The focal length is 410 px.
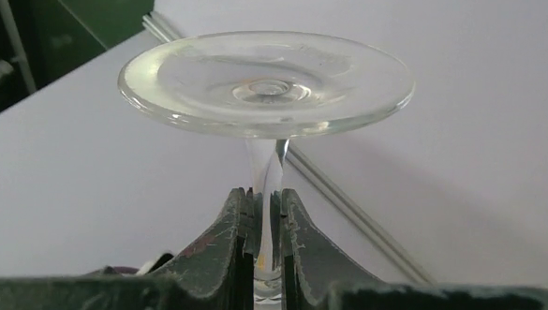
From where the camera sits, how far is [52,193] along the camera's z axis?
0.747m

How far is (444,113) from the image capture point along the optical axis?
0.609 m

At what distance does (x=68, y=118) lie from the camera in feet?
2.665

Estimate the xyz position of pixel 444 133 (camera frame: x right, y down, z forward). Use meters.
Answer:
(0.269, -0.034, 0.633)

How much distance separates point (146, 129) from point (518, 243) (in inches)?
28.66

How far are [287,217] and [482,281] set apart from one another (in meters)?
0.828

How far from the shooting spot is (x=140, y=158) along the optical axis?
0.818 metres

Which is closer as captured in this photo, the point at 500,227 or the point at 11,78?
the point at 500,227

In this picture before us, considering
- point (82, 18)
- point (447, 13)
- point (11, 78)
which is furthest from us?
point (11, 78)

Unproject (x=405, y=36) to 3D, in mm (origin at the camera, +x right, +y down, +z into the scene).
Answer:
(187, -170, 568)

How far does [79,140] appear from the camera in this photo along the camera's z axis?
800mm

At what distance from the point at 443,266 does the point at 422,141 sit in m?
0.327

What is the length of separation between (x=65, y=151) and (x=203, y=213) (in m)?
0.292

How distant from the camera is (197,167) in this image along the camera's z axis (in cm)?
84.6

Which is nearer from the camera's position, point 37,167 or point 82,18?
point 37,167

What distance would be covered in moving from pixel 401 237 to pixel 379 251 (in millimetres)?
59

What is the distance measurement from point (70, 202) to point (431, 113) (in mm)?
648

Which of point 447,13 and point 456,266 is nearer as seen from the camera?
point 447,13

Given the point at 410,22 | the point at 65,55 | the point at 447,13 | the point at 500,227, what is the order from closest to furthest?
the point at 447,13
the point at 410,22
the point at 500,227
the point at 65,55

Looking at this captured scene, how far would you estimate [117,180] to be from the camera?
0.788 metres

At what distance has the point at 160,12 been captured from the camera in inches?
36.41

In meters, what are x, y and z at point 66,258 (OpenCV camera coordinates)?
(-0.361, 0.179, 0.710)

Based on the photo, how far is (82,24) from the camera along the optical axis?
163.5 centimetres
